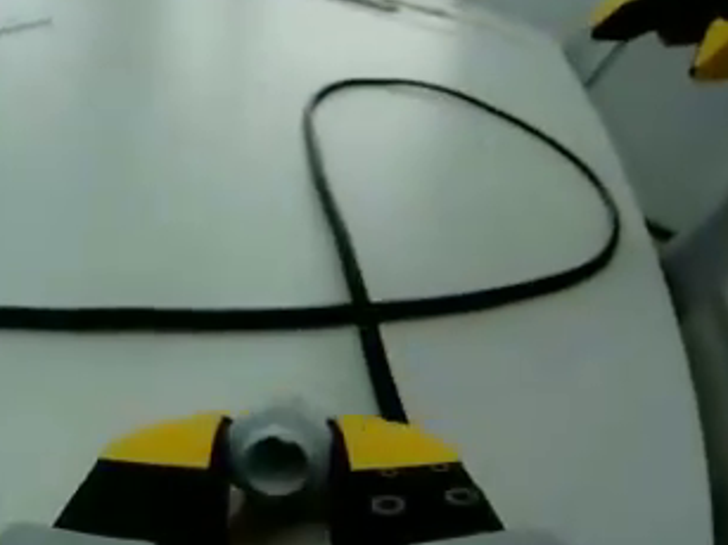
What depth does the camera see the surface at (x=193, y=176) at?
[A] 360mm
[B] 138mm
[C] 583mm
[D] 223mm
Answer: D
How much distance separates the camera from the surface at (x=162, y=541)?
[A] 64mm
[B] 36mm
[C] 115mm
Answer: A
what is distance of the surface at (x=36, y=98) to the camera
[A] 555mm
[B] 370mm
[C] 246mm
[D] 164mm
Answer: C
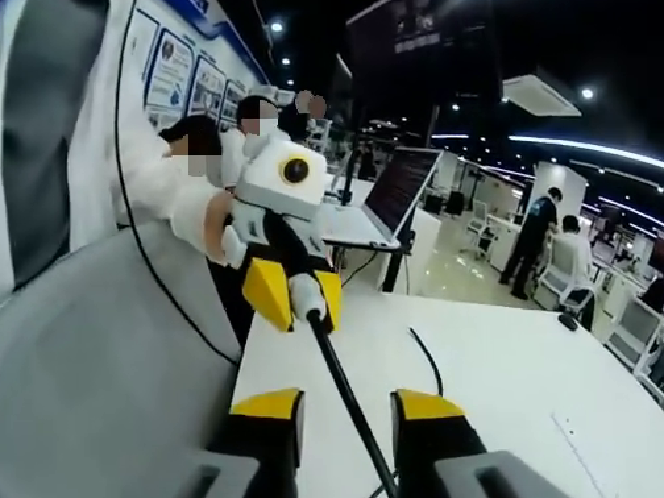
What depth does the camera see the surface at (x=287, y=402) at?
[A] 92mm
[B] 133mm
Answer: A
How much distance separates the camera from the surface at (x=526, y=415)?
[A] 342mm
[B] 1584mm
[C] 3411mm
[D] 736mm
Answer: A
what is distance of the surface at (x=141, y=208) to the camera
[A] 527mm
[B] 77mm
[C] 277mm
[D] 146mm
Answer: C
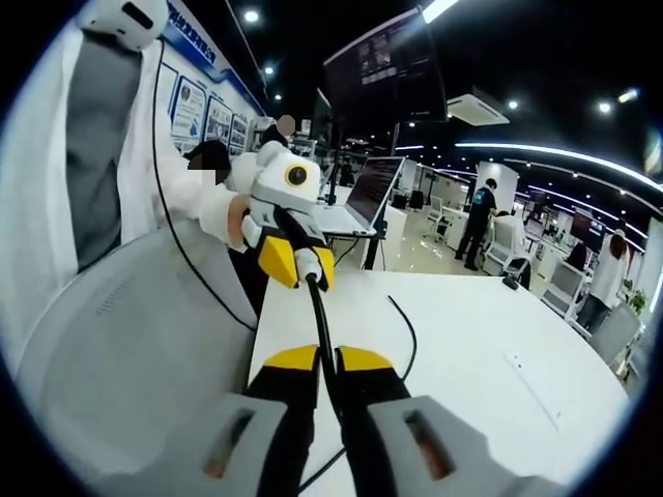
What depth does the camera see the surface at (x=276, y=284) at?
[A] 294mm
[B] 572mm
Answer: B
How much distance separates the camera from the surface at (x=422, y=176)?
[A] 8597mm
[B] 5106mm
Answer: B
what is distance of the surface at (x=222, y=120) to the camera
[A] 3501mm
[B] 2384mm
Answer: B
